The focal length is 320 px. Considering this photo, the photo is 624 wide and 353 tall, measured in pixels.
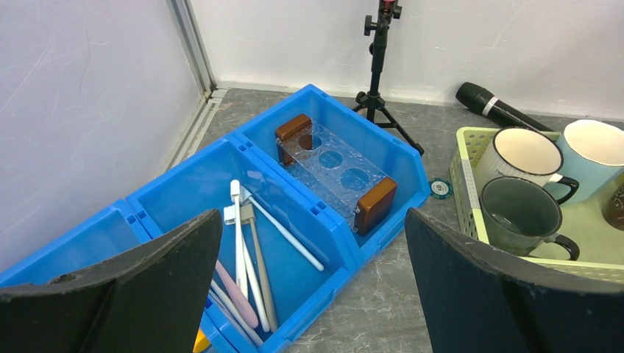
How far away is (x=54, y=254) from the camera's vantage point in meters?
0.34

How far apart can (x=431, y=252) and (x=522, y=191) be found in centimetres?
37.0

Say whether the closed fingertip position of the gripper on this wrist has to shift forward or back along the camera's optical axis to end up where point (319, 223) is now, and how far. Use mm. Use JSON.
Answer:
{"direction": "forward", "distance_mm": 201}

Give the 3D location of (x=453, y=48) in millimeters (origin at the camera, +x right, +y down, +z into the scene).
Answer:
(247, -232, 570)

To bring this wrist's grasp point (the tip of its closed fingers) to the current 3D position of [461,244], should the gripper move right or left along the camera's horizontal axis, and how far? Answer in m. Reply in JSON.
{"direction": "right", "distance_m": 0.047}

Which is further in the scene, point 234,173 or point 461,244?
point 234,173

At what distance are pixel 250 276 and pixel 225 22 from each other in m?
0.47

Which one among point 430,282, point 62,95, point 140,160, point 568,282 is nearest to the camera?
point 568,282

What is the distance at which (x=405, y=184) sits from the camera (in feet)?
1.45

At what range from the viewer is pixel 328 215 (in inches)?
13.74

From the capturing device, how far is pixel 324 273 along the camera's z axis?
42.0 cm

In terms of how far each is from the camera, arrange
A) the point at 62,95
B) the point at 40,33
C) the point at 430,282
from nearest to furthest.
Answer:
the point at 430,282, the point at 40,33, the point at 62,95

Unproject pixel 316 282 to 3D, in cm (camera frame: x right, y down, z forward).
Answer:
(-0.1, 13.6, 41.4)

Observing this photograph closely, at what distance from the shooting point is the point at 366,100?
1.787 feet

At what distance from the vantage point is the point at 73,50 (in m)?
0.39

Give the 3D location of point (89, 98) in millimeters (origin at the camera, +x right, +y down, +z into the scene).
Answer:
(-304, -106, 421)

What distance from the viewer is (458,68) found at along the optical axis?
59.6cm

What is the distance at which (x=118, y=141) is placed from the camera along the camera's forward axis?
48.2cm

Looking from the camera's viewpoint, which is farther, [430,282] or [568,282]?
[430,282]

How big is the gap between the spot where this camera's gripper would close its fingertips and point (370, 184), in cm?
28.8

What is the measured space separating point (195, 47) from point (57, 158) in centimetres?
34.6

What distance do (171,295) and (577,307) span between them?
98mm

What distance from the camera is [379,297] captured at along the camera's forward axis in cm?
40.5

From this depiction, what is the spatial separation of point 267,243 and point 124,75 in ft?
1.09

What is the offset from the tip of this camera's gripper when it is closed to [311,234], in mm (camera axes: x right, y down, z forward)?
(-5, 52, 250)

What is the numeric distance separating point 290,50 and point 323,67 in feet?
0.24
